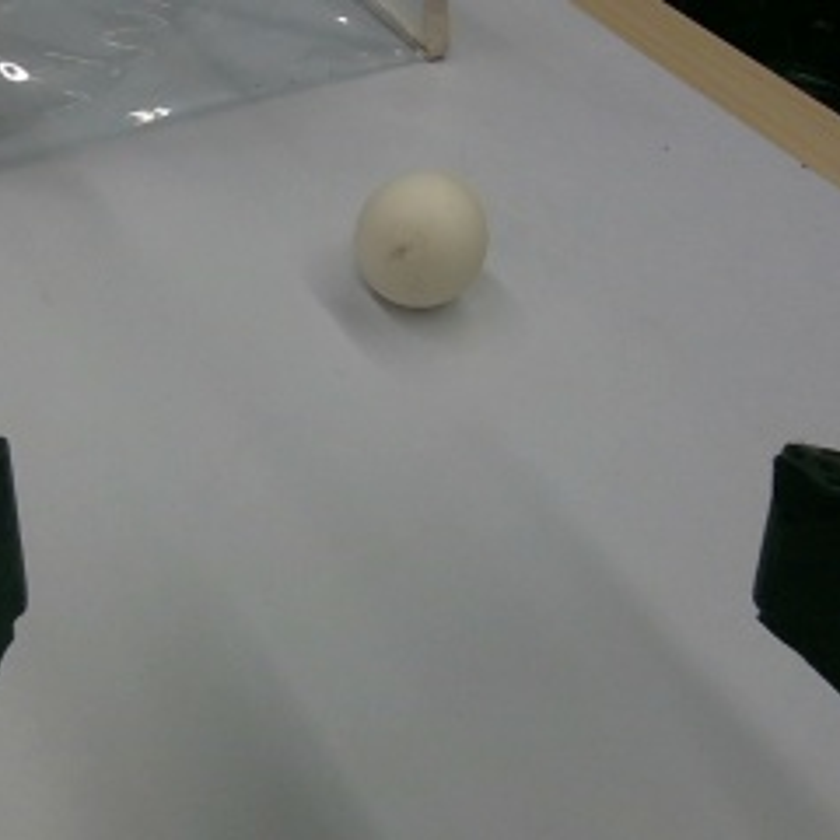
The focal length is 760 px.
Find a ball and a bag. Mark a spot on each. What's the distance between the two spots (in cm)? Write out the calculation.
Ball: pixel (421, 243), depth ≈ 21.1 cm
Bag: pixel (92, 61), depth ≈ 30.1 cm
Gap in the image plane ≈ 15.2 cm
Depth gap = 30.1 - 21.1 = 9.0 cm
Total distance = √(gap in the image plane² + depth gap²) = √(15.2² + 9.0²) = 17.7 cm
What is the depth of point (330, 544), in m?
0.188
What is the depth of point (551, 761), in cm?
16.3
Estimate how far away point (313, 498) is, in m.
0.195
